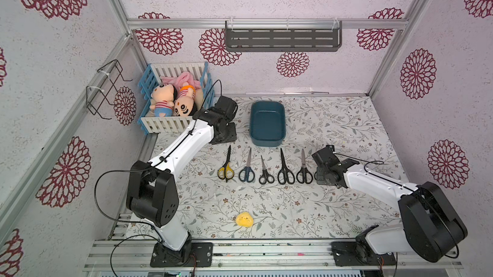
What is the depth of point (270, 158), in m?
0.997
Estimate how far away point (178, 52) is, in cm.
108.3
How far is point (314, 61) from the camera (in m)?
1.154
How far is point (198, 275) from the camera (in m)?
0.722
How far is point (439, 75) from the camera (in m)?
0.834
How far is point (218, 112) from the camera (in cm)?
68.9
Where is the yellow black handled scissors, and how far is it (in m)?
(226, 172), 0.950 m
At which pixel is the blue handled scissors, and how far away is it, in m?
(247, 174), 0.949 m
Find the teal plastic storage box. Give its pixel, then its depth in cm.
(267, 121), 111.2 cm
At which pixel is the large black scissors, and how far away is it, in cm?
(286, 176), 93.5 cm
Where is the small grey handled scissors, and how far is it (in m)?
(270, 179), 0.932 m
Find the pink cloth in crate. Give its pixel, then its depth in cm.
(186, 77), 110.8 cm
